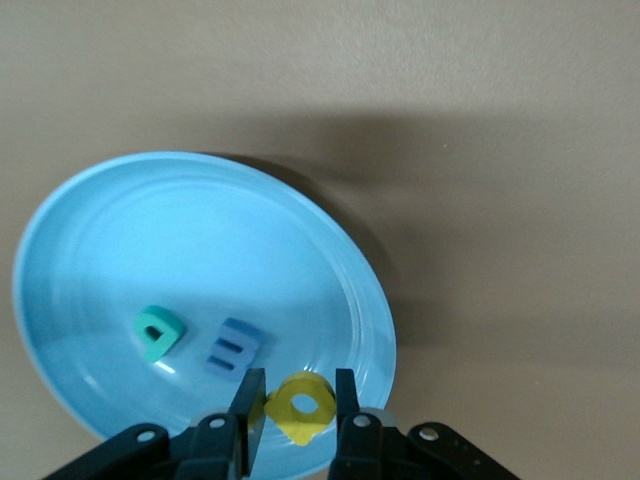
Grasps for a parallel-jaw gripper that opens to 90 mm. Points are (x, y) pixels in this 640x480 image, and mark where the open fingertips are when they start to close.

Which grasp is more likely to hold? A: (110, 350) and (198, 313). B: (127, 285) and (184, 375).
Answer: B

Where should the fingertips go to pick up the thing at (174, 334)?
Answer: [[120, 303], [189, 358]]

